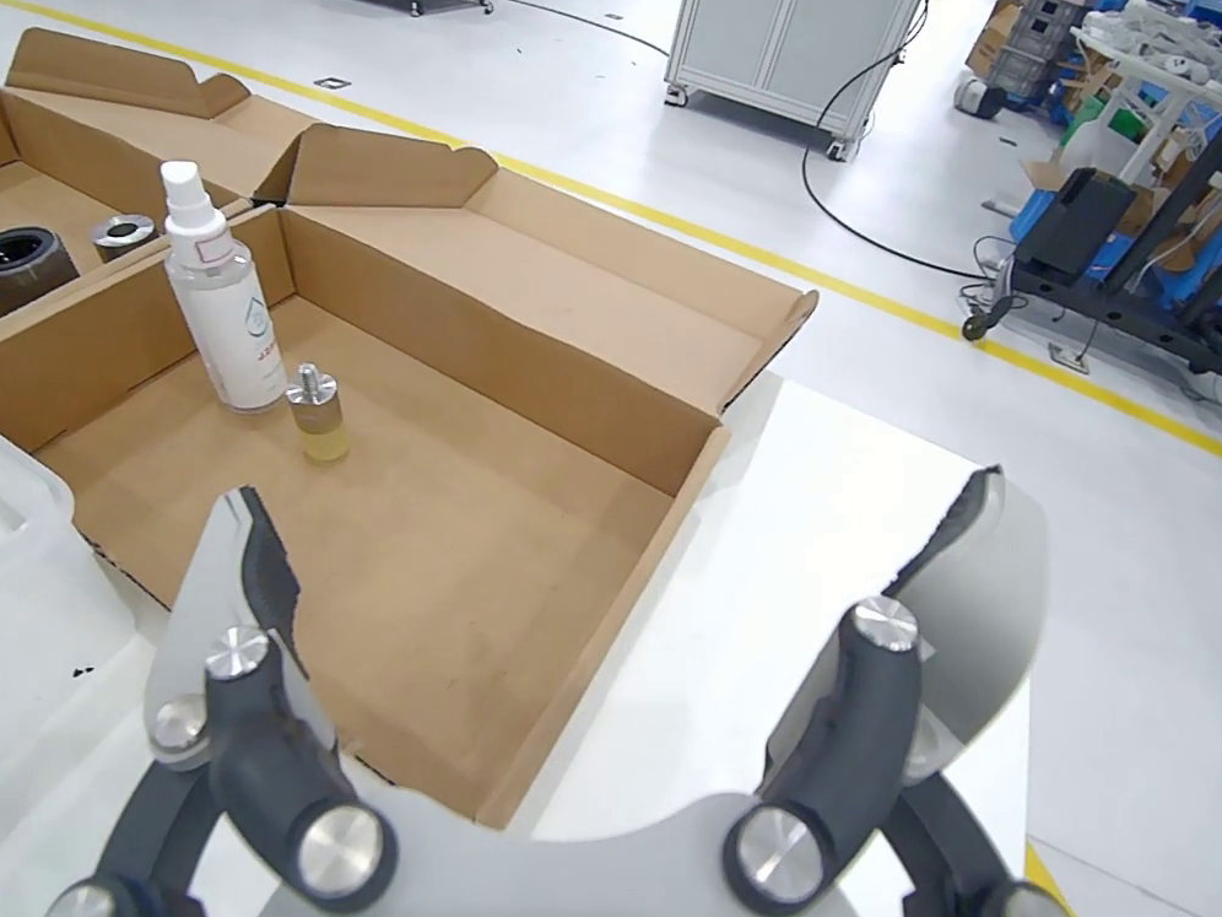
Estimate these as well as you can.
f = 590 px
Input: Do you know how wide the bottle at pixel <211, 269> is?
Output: 4.1 centimeters
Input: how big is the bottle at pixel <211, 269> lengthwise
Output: 13.9 centimeters
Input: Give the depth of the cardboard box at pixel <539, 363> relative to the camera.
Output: 35.4 centimeters
